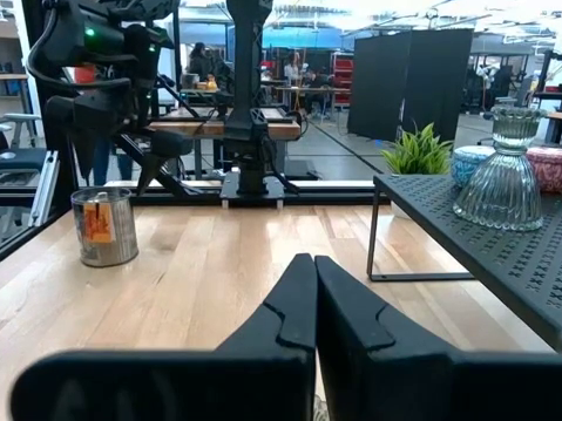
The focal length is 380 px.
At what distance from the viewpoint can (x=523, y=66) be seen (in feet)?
13.57

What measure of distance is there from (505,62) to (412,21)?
112.6cm

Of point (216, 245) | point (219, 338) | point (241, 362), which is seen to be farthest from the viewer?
point (216, 245)

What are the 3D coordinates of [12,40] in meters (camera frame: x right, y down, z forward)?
(-2.877, -1.822, 4.035)

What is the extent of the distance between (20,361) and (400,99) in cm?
455.2

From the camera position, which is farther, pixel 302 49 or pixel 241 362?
pixel 302 49

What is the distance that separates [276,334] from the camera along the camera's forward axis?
6.3 cm

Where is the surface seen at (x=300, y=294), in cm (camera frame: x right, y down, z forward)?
(0.4, 1.7, 7.9)

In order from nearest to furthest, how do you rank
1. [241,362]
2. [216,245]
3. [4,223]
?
[241,362], [216,245], [4,223]

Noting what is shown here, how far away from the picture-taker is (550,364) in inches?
1.41

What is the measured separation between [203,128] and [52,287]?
57.94 inches

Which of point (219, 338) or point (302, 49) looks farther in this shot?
point (302, 49)

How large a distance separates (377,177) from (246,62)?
1.098 ft

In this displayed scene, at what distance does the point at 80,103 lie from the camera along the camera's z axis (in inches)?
18.48

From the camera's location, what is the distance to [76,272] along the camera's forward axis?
49.6 centimetres

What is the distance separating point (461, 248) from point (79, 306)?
1.296ft

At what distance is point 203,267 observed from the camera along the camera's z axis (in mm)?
517

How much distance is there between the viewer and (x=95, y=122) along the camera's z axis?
1.592 feet

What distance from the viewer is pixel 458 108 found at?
418.0 cm

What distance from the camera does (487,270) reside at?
236 millimetres

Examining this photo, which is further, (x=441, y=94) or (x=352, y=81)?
(x=352, y=81)

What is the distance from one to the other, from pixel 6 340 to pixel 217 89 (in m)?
2.08

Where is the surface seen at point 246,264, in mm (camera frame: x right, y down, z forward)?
(-47, 74, 527)
